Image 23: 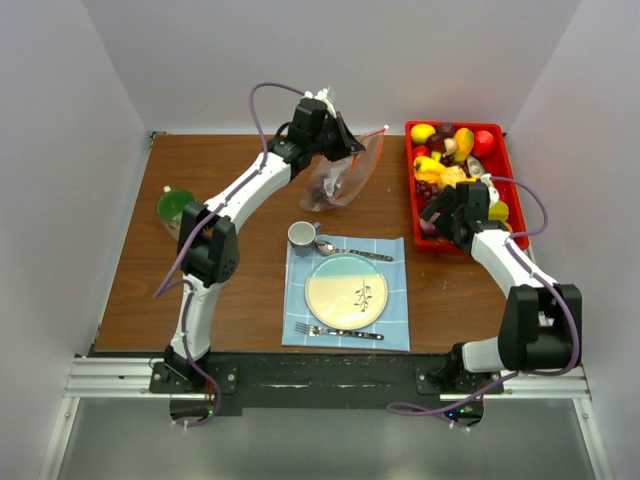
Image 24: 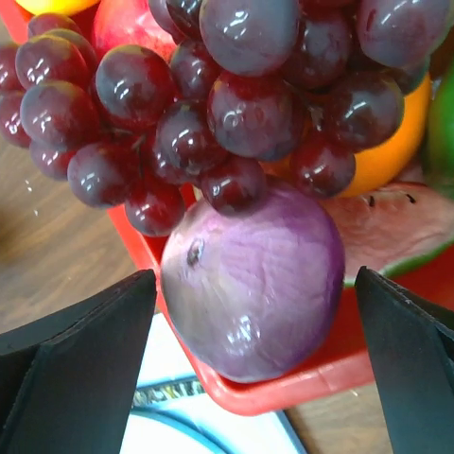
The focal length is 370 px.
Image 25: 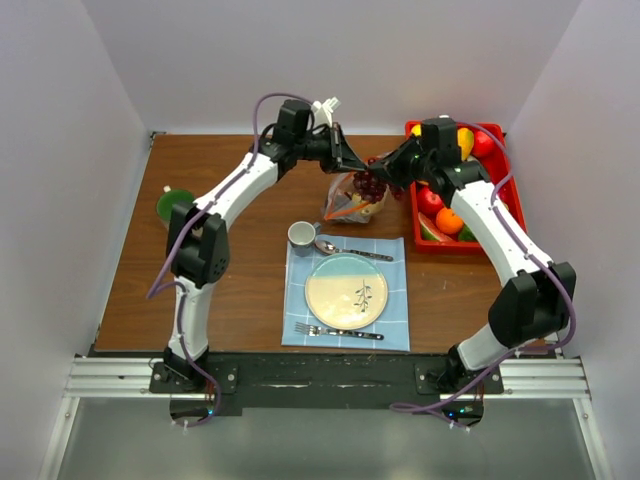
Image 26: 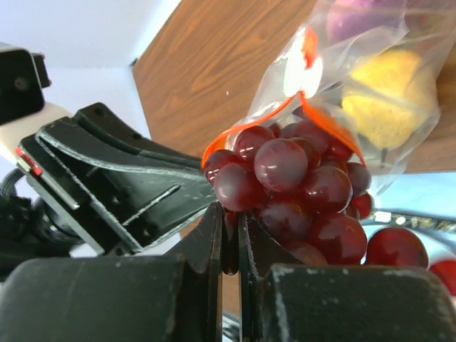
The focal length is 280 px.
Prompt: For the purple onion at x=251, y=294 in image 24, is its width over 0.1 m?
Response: No

